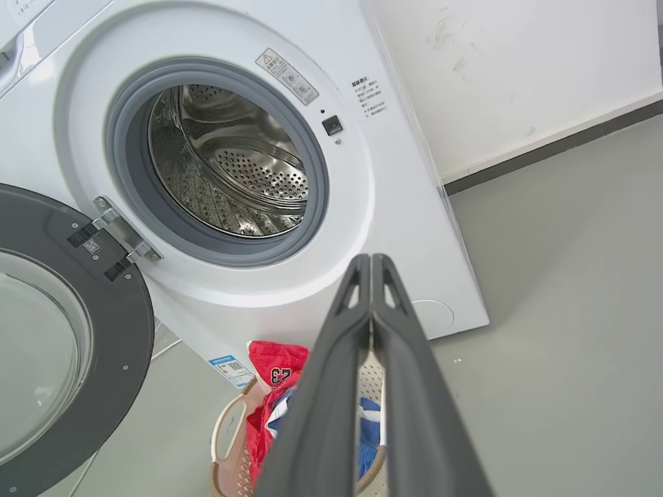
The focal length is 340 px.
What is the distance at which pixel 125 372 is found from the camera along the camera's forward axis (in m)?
0.60

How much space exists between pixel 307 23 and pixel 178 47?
0.17m

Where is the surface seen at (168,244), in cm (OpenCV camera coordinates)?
(-28.9, -0.9, 63.8)

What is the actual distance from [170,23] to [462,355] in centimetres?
69.3

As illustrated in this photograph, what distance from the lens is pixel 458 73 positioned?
90.7 centimetres

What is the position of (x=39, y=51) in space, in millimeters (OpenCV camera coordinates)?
(-379, -256, 457)

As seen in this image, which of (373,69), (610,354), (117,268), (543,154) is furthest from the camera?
(543,154)

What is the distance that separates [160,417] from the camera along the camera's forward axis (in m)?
0.99

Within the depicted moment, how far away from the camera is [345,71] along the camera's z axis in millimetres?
407

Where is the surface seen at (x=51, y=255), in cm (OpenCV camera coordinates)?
(-41.4, 1.1, 53.5)

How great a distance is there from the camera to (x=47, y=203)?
1.761 ft

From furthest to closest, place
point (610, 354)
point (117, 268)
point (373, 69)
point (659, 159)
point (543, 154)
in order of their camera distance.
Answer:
point (543, 154) → point (659, 159) → point (117, 268) → point (610, 354) → point (373, 69)

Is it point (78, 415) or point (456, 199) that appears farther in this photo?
point (456, 199)

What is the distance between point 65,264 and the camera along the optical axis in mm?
547

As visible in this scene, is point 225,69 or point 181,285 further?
point 181,285

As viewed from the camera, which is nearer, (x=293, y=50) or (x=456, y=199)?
(x=293, y=50)

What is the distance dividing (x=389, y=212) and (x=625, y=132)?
0.90 metres

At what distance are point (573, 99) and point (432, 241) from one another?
75.9 cm

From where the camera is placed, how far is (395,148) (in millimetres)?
451

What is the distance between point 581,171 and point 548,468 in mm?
774

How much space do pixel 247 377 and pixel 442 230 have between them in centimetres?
58.3

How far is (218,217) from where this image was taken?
2.861 ft

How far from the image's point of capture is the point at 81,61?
0.47 m
